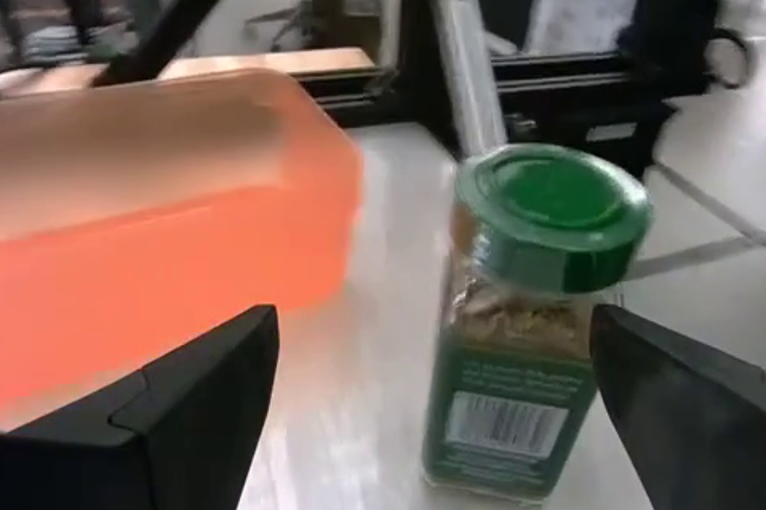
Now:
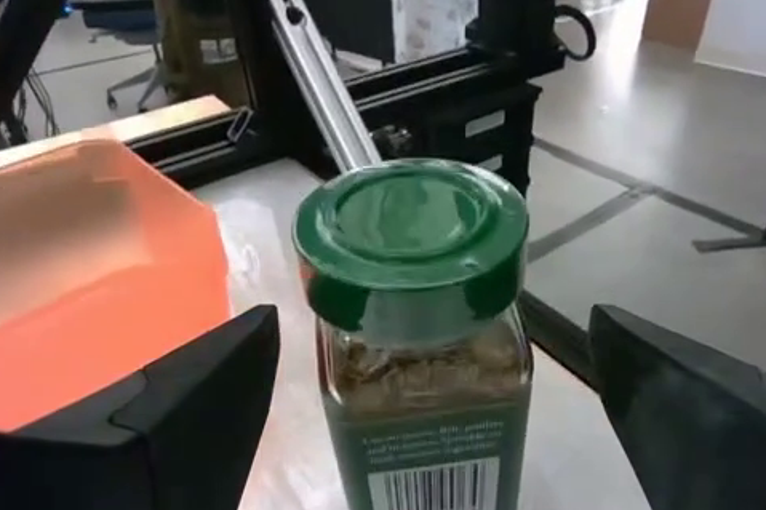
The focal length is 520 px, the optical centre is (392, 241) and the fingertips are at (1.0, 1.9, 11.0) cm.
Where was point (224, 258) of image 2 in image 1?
[357, 196]
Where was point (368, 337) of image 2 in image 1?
[493, 276]
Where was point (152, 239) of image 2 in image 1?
[290, 166]
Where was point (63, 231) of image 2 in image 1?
[219, 141]
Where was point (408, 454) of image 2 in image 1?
[495, 384]
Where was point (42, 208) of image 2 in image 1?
[207, 118]
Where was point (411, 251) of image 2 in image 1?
[547, 218]
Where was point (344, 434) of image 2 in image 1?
[448, 350]
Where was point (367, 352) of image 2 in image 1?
[483, 292]
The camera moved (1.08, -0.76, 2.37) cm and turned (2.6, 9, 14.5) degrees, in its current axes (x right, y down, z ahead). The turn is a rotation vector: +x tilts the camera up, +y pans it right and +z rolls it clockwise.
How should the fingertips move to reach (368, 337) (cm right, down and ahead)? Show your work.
In image 1: (493, 276)
Lens distortion: small
With the camera's turn undone = (493, 276) rotated by (-2.6, -9, -14.5) degrees = (419, 283)
Shift in y = 283 - 337 = -54 px
Pixels from centre = 283 - 241 = 42 px
Depth = (focal length * move down - pixels from centre * move ahead) / shift = (520 * (-0.76) - 42 * 2.37) / (-54) = (-395.2 - 99.54) / (-54) = -494.74 / (-54) = 9.2 cm
Right of the camera = (x - centre x) * depth / focal length = (368 - 392) * 9.2 / 520 = -0.4 cm
Down from the camera = (y - centre y) * depth / focal length = (337 - 241) * 9.2 / 520 = 1.7 cm
From the fingertips = (right, down, depth) - fingertips = (-0.4, 1.7, 9.2) - (1.0, 1.9, 11.0) = (-1.4, -0.2, -1.8) cm
Between the fingers? yes
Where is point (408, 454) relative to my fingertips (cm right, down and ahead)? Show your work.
In image 1: (495, 384)
Lens distortion: small
With the camera's turn undone = (495, 384) rotated by (-2.6, -9, -14.5) degrees = (448, 386)
Shift in y = 386 - 454 = -68 px
Pixels from centre = 386 - 241 = 145 px
Depth = (focal length * move down - pixels from centre * move ahead) / shift = (520 * (-0.76) - 145 * 2.37) / (-68) = (-395.2 - 343.65) / (-68) = -738.85 / (-68) = 10.9 cm
Right of the camera = (x - centre x) * depth / focal length = (408 - 392) * 10.9 / 520 = 0.3 cm
Down from the camera = (y - centre y) * depth / focal length = (454 - 241) * 10.9 / 520 = 4.5 cm
From the fingertips = (right, down, depth) - fingertips = (0.3, 4.5, 10.9) - (1.0, 1.9, 11.0) = (-0.7, 2.6, -0.1) cm
Between the fingers? no
